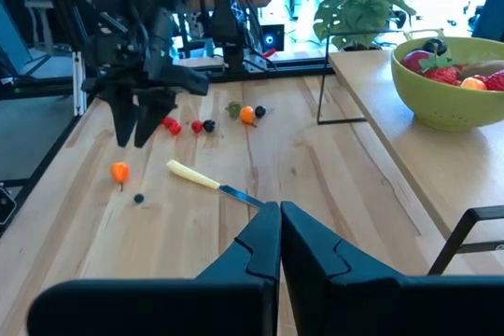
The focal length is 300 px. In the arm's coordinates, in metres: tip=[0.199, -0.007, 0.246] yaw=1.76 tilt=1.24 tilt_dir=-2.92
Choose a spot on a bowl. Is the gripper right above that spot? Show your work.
Bowl: at (455, 108)
Going straight down, the gripper lands: below the image
Error right in the image ≈ 0.173 m
Error up in the image ≈ 0.183 m
Image right, in the arm's axes = (cos(yaw), sin(yaw)) = (cos(1.76), sin(1.76)) = (-0.188, 0.982)
Image up, in the arm's axes = (-sin(yaw), cos(yaw)) = (-0.982, -0.188)
Move = error right × image right + error up × image up = 0.173 × (-0.188, 0.982) + 0.183 × (-0.982, -0.188) = (-0.212, 0.135) m
Goal = tip + move = (0.199, -0.007) + (-0.212, 0.135) = (-0.013, 0.128) m
Length of the move = √((-0.212)² + 0.135²) = 0.251 m
Lined up (within 0.02 m)? 0.251 ≥ 0.02, so no
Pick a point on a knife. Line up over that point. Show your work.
Knife: at (181, 171)
Going straight down, the gripper lands: below the image
Error right in the image ≈ -0.157 m
Error up in the image ≈ 0.318 m
Image right, in the arm's axes = (cos(yaw), sin(yaw)) = (cos(1.76), sin(1.76)) = (-0.188, 0.982)
Image up, in the arm's axes = (-sin(yaw), cos(yaw)) = (-0.982, -0.188)
Move = error right × image right + error up × image up = -0.157 × (-0.188, 0.982) + 0.318 × (-0.982, -0.188) = (-0.283, -0.214) m
Goal = tip + move = (0.199, -0.007) + (-0.283, -0.214) = (-0.084, -0.221) m
Length of the move = √((-0.283)² + (-0.214)²) = 0.355 m
Already lined up (within 0.02 m)? 0.355 ≥ 0.02, so no
